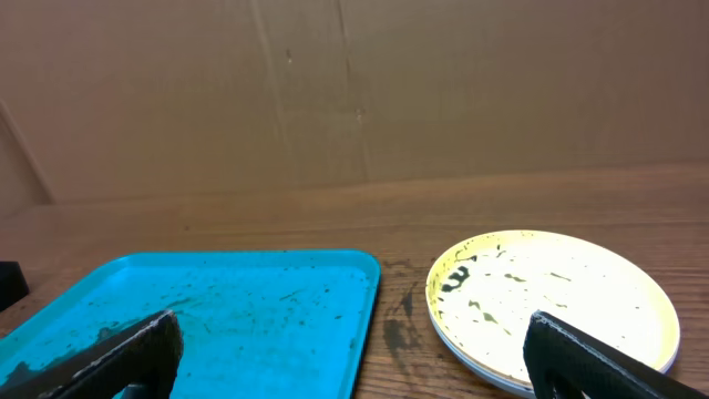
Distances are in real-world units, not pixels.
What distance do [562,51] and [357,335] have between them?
468 millimetres

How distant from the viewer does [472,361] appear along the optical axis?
26.1 centimetres

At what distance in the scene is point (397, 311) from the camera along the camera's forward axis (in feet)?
1.158

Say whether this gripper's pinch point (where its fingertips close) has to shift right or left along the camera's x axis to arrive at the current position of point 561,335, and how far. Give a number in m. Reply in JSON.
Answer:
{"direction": "right", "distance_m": 0.047}

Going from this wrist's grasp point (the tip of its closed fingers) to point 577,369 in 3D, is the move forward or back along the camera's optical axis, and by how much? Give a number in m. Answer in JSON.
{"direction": "back", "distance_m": 0.021}

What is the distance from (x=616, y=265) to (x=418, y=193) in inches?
11.84

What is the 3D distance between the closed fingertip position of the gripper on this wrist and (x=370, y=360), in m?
0.237

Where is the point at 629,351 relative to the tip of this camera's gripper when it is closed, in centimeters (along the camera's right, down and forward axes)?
(20.0, 7.5, 16.0)

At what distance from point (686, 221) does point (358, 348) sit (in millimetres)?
391

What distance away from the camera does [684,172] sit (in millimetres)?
490

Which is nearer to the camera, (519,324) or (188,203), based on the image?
(519,324)

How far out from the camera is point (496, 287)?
341 millimetres

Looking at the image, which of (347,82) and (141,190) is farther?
(141,190)

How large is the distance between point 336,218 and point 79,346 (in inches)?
13.49

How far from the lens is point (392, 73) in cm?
56.5

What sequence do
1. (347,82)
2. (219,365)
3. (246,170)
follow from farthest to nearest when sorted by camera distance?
(246,170) > (347,82) > (219,365)

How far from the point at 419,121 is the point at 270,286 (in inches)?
13.76

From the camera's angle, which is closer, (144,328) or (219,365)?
(144,328)

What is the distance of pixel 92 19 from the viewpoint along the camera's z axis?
0.650 m

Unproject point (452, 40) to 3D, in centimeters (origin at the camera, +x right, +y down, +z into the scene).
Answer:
(14.8, -23.0, 52.3)

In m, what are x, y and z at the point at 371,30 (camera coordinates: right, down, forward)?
(0.031, -0.255, 0.546)

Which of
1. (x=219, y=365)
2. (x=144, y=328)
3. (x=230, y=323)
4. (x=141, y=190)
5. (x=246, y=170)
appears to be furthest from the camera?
(x=141, y=190)

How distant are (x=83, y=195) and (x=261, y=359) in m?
0.798

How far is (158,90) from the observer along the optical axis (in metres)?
0.681

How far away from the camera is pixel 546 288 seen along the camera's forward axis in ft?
1.078

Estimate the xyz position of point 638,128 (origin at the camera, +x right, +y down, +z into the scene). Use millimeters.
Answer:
(415, -101, 514)

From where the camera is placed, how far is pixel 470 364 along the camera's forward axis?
26.2 cm
